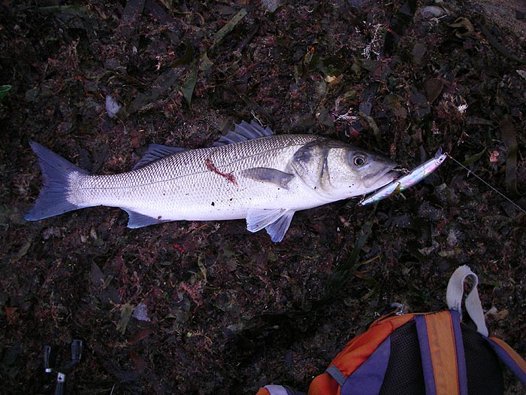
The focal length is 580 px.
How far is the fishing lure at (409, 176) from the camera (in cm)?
84.6
